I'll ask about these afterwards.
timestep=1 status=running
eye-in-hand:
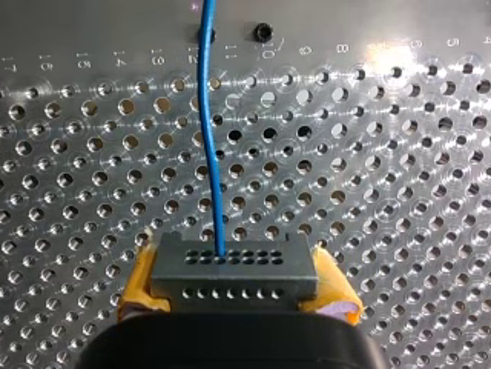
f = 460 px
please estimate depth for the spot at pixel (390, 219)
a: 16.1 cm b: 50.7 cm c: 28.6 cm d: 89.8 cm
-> c: 28.6 cm
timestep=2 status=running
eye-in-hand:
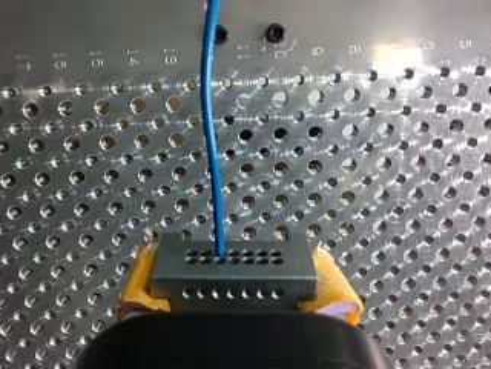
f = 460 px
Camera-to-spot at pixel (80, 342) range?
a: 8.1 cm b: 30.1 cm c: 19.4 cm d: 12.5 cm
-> b: 30.1 cm
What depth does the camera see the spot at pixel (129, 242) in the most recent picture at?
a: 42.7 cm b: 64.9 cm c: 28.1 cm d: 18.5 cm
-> c: 28.1 cm
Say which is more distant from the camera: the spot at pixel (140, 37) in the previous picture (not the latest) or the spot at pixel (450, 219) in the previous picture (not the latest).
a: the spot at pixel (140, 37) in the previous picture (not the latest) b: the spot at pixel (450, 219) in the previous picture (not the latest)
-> b: the spot at pixel (450, 219) in the previous picture (not the latest)
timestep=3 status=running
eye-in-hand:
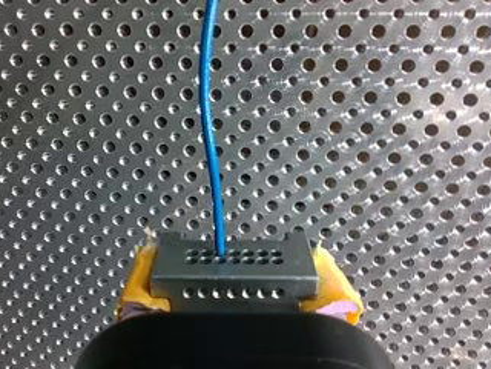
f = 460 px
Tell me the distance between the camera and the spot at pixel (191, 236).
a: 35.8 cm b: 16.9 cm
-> a: 35.8 cm
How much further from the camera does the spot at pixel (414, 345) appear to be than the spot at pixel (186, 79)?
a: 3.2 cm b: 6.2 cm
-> b: 6.2 cm
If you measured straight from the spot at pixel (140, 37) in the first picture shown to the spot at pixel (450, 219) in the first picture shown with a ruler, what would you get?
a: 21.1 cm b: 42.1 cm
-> a: 21.1 cm
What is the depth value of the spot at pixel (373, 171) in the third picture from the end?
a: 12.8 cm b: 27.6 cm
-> b: 27.6 cm
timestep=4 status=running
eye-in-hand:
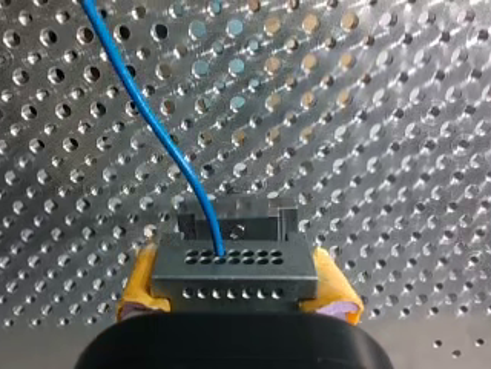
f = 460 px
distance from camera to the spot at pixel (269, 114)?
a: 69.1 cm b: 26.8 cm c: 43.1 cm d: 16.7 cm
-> b: 26.8 cm
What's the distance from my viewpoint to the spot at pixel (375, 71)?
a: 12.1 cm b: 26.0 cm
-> b: 26.0 cm
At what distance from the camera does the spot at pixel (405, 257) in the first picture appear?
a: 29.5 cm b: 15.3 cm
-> a: 29.5 cm
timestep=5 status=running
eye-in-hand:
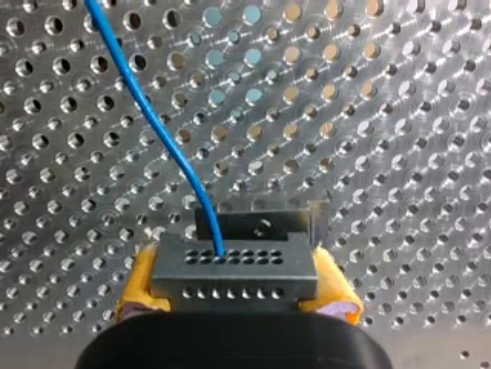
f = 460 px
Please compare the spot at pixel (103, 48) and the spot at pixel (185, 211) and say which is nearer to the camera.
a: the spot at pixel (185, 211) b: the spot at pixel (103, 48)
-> b: the spot at pixel (103, 48)
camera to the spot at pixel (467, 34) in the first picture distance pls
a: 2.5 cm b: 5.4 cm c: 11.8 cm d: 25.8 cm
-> d: 25.8 cm
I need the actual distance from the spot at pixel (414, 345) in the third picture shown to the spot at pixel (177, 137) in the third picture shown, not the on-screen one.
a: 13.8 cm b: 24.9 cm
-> b: 24.9 cm
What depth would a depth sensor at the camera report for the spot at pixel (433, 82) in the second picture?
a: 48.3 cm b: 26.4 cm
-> b: 26.4 cm
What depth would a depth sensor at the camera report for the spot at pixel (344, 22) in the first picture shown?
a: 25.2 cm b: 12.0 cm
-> a: 25.2 cm
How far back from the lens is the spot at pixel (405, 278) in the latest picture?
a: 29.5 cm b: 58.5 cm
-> a: 29.5 cm
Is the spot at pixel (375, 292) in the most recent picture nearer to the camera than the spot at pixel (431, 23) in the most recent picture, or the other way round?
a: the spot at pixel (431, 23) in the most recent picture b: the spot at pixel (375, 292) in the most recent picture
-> a: the spot at pixel (431, 23) in the most recent picture
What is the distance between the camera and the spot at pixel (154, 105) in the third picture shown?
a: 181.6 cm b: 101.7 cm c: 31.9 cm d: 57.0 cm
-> c: 31.9 cm
